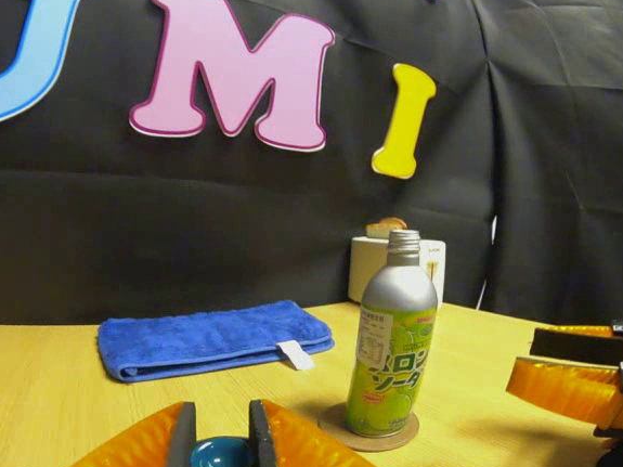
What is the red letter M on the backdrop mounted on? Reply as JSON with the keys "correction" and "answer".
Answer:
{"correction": "The letter M is pink, not red.", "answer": "a black sheet-like backdrop"}
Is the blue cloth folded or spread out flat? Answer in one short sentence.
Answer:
The blue cloth is folded.
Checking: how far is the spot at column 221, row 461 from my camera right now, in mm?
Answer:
Maybe 95 millimetres.
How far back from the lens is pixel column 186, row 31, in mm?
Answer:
Roughly 446 millimetres from the viewpoint.
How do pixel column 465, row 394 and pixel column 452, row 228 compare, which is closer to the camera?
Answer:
Pixel column 465, row 394 is nearer.
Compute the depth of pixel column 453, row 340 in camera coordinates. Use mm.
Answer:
Roughly 530 millimetres.
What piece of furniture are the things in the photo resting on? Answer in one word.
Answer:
Table
